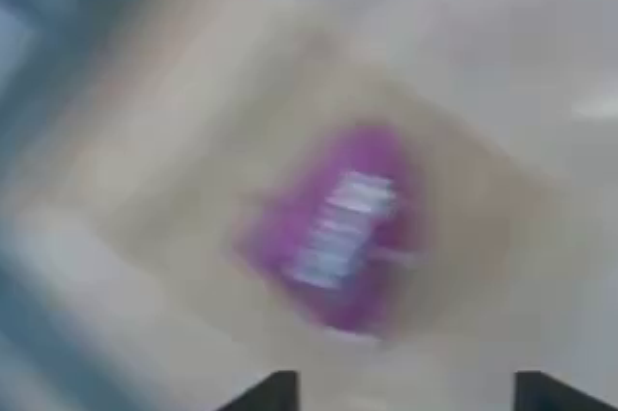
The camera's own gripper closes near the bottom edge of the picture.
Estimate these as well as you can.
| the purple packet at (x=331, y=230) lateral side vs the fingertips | left |
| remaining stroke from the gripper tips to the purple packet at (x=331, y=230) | 171 mm |
